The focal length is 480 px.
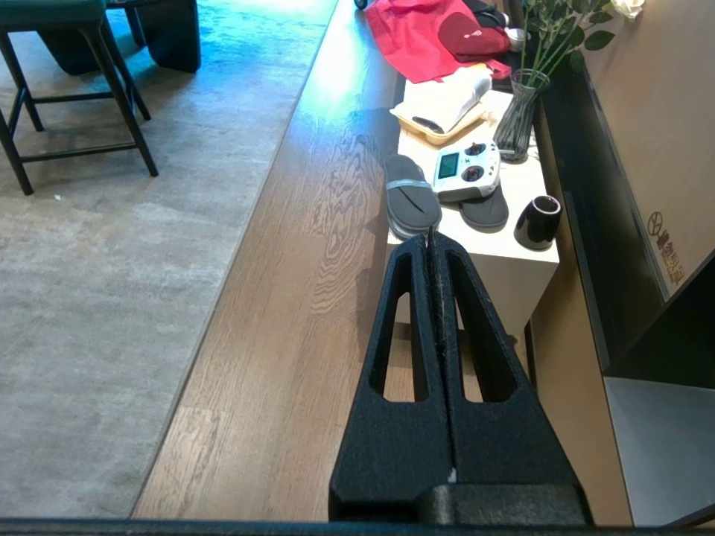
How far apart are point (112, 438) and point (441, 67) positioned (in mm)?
1396

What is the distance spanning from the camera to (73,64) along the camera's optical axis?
2098mm

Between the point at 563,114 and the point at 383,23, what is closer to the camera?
the point at 563,114

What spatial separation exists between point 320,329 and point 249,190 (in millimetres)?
643

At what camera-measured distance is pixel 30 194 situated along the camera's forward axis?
5.471 feet

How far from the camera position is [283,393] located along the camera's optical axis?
1236mm

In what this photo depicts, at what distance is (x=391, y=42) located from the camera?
1.567 meters

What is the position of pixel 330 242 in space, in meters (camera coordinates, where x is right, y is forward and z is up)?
(-0.088, 1.581, 0.086)

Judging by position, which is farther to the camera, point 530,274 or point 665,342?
point 530,274

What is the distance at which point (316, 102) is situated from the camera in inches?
83.00

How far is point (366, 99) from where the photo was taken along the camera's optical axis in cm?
213.7

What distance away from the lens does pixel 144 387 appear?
48.65 inches

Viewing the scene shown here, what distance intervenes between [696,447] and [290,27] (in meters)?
2.557

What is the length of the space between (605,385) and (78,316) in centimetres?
133.8

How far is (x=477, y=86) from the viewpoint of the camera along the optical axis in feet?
4.409

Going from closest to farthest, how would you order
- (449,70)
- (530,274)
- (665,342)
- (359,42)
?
(665,342) < (530,274) < (449,70) < (359,42)

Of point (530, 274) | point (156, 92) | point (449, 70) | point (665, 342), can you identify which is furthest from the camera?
point (156, 92)

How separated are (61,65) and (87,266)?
3.698ft

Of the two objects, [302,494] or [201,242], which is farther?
[201,242]

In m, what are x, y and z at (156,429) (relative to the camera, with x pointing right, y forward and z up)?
(-0.480, 1.169, -0.384)

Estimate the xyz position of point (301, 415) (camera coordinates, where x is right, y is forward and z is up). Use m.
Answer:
(-0.139, 1.199, -0.365)

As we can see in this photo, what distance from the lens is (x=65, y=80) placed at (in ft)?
7.007

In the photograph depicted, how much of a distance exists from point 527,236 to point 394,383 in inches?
20.55
